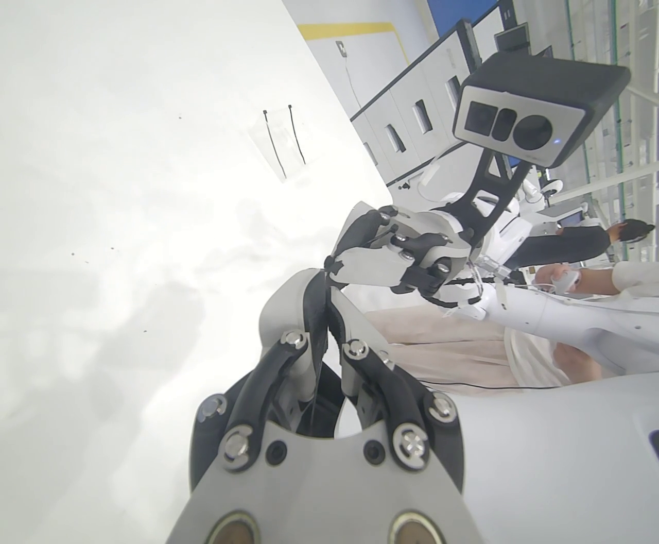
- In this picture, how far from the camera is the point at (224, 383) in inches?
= 11.1
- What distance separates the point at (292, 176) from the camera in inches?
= 16.8
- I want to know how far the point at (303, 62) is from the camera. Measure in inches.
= 20.0
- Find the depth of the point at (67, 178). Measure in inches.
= 8.5
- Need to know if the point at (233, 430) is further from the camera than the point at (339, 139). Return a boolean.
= false
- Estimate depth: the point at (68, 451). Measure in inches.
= 7.3
